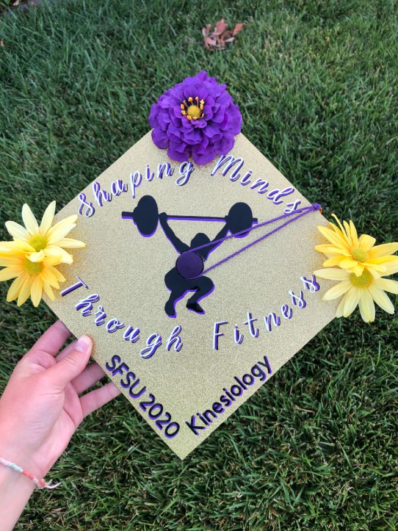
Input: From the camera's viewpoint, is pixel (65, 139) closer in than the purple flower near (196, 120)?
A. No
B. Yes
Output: A
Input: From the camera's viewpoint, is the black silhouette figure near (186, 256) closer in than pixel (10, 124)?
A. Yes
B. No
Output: A
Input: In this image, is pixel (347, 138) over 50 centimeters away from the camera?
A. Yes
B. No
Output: A
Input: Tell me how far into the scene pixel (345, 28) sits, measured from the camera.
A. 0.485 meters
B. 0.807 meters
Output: B
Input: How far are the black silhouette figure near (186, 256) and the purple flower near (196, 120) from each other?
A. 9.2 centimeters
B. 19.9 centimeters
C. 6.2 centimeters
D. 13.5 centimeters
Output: D
